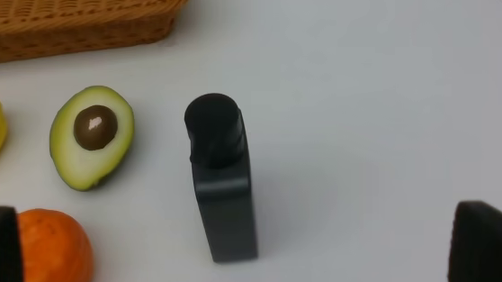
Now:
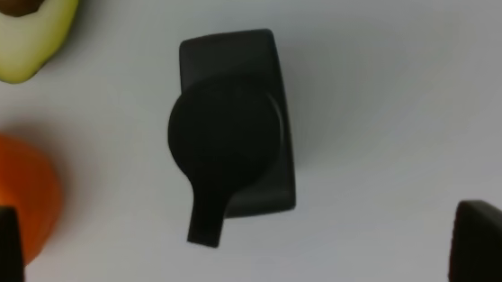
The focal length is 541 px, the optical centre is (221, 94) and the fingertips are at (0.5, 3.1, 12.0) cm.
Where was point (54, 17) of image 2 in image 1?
[112, 152]
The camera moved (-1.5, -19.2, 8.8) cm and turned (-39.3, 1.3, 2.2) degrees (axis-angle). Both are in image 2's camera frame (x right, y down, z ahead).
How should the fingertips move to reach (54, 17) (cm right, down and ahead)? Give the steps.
Match in image 1: (112, 152)
Lens distortion: small
Without the rotation = (112, 152) rotated by (39.3, -1.3, -2.2) degrees = (72, -255)
Shift in y = -255 - 17 = -272 px
Pixels from centre = -255 - 94 = -349 px
Depth = (focal length * move down - pixels from centre * move ahead) / shift = (541 * (-19.2) - (-349) * 8.8) / (-272) = (-10387.2 - (-3071.2)) / (-272) = -7316 / (-272) = 26.9 cm
Right of the camera = (x - centre x) * depth / focal length = (54 - 221) * 26.9 / 541 = -8.3 cm
Down from the camera = (y - centre y) * depth / focal length = (17 - 94) * 26.9 / 541 = -3.8 cm
Offset = (right, down, depth) - fingertips = (-8.3, -3.8, 26.9) - (0.5, 3.1, 12.0) = (-8.8, -6.9, 14.9) cm
Between the fingers? no
